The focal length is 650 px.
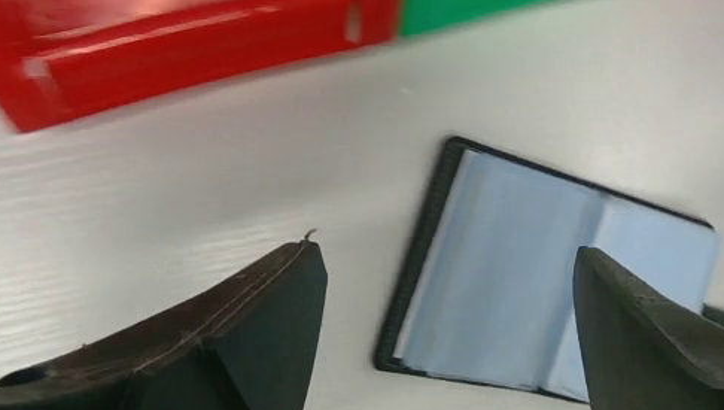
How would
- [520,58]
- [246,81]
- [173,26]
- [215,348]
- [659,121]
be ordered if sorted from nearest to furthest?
[215,348], [173,26], [246,81], [520,58], [659,121]

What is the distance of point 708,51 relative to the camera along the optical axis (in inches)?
11.53

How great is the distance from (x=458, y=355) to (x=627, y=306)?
0.632 feet

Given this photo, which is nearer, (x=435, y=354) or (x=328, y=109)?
(x=328, y=109)

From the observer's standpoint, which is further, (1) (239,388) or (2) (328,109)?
(2) (328,109)

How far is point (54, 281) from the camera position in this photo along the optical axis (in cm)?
23.8

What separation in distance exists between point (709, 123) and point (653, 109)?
0.04 m

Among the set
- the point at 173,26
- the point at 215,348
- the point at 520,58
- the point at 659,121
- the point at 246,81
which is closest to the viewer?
the point at 215,348

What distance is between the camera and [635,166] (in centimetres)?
29.4

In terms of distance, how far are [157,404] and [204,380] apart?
13mm

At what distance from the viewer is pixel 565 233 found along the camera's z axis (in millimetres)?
283

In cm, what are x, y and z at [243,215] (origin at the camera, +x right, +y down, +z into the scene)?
(-4.3, 0.4, 25.1)

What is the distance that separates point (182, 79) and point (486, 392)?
0.19 m

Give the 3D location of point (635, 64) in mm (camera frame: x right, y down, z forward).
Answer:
(127, -65, 283)

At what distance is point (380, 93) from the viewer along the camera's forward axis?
25.5cm

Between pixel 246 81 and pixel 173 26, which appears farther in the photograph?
pixel 246 81

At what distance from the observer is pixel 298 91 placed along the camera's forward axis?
24.7 cm

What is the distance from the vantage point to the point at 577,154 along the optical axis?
0.934ft

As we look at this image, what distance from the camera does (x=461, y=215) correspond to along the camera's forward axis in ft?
0.89

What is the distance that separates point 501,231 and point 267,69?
12.1cm

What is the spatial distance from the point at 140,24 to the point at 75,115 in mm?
37

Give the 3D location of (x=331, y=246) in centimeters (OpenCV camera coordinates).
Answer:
(-1.1, 1.6, 26.2)

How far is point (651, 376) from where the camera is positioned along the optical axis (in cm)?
8.3
